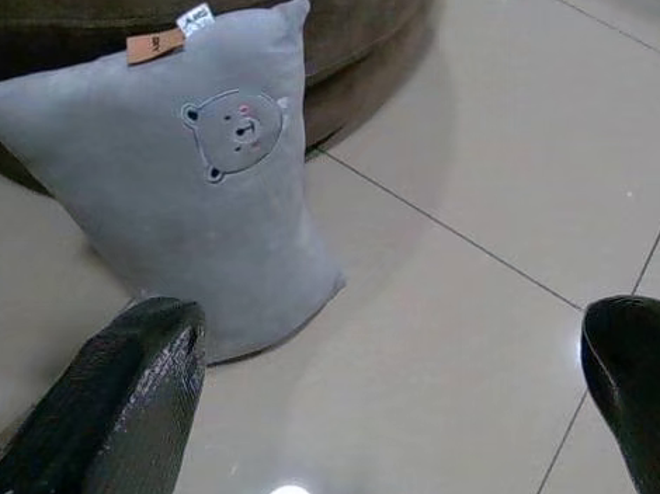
What's the range from the camera to pixel <648, 176> (meters)? Round it.
=> around 0.89 meters
How far is pixel <51, 431> from me, looking through this camera (meters)? Round it.
=> around 0.06 meters
distance camera pixel <340, 13>
Report lengths in meters. Round it.
=> around 0.59 meters
Which is more close to camera, pixel <407, 303> or pixel <152, 226>?
=> pixel <152, 226>
Distance of pixel <584, 344> from camera < 0.04 meters? Reply YES or NO.
=> NO
What's the distance between pixel <648, 176> and pixel <340, 13> (meters)? Round it.
=> around 0.60 meters
